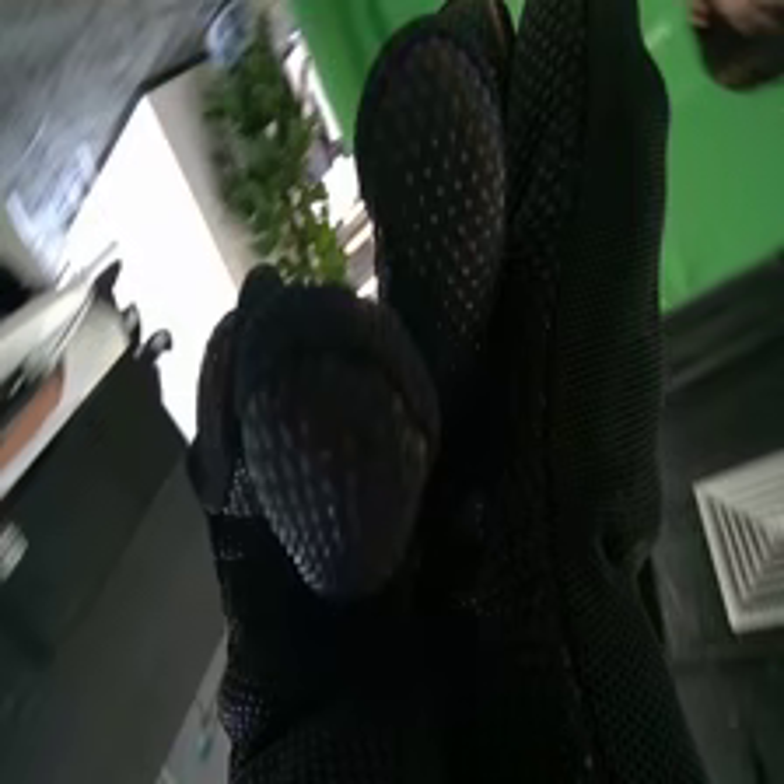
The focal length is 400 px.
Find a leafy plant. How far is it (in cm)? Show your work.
Position in the image: (281, 148)
Opposite edges: (213, 170), (312, 146)
Size in the image = √((312 − 213)² + (170 − 146)²) = 102 px
Physical size ≈ 76.2 cm
Depth = focal length × physical size / size in the image = 400 × 76.2 / 102 = 298.8 cm
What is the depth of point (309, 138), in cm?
291.9
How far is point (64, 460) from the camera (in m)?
0.689
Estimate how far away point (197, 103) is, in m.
2.895
